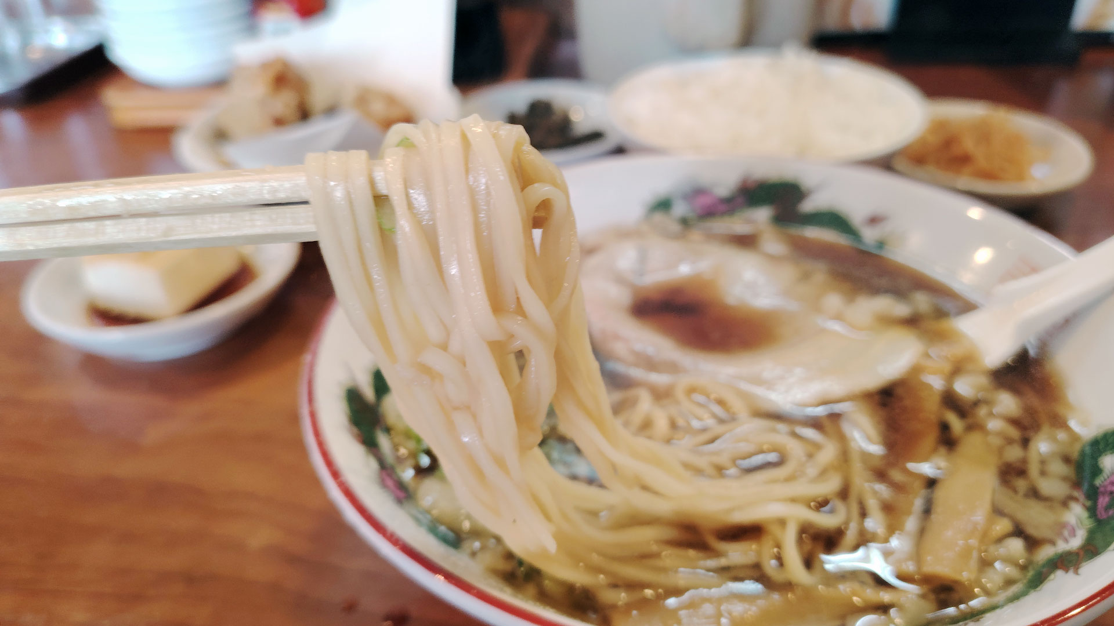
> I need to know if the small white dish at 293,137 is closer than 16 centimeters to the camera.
nope
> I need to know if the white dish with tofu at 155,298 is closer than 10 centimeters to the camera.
nope
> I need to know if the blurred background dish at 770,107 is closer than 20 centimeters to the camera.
nope
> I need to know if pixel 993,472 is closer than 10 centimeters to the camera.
nope
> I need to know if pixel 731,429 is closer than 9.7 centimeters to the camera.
nope
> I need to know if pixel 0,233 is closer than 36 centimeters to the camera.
yep
